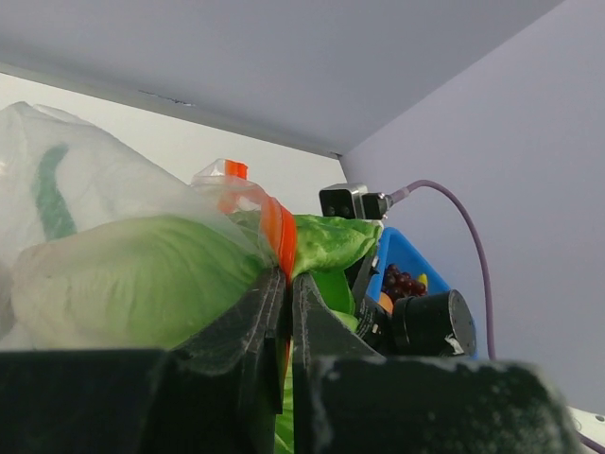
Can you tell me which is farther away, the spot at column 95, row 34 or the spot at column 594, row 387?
The spot at column 594, row 387.
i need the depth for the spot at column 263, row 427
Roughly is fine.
3 inches.
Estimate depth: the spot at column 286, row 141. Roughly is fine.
37 inches.
